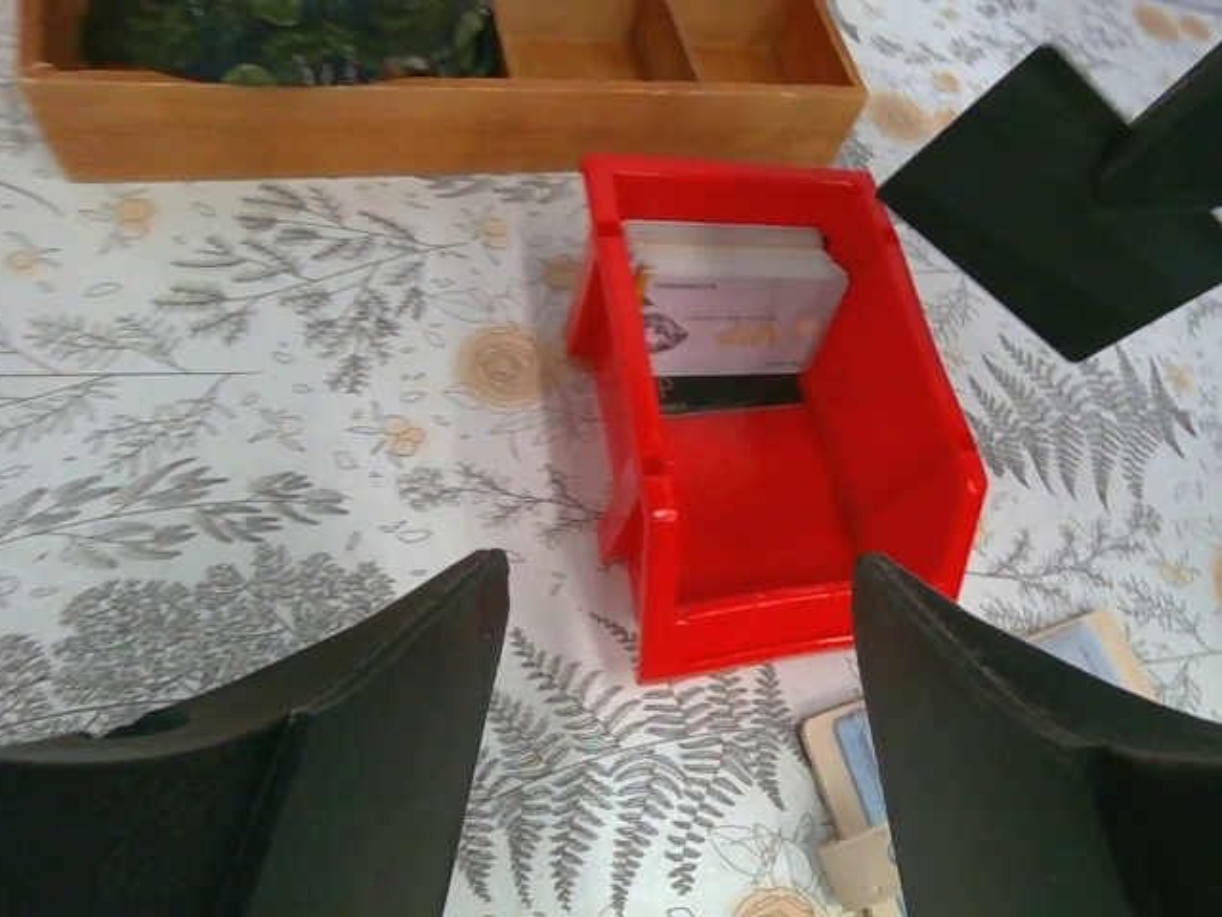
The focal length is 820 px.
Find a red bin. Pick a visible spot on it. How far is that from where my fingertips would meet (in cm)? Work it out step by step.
Where the fingertips would meet: pixel (681, 571), depth: about 14.9 cm
Red bin: pixel (764, 491), depth: about 34.5 cm
Ahead = object depth - fingertip depth = 34.5 - 14.9 = 19.6 cm
Right of the fingertips: about 3.2 cm
Down from the fingertips: about -0.8 cm
Distance = sqrt(ahead^2 + right^2 + down^2) = sqrt(19.6^2 + 3.2^2 + (-0.8)^2) = 19.9 cm
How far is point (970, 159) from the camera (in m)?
0.205
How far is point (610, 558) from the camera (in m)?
0.309
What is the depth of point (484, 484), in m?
0.314
